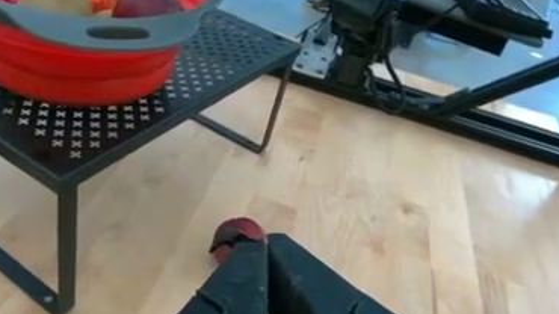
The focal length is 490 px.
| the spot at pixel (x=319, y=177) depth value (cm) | 56.9 |
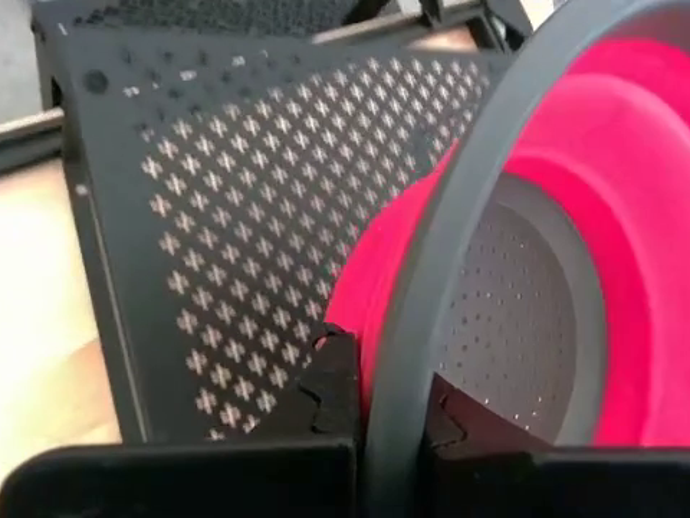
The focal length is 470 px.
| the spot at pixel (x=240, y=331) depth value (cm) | 18.7 |
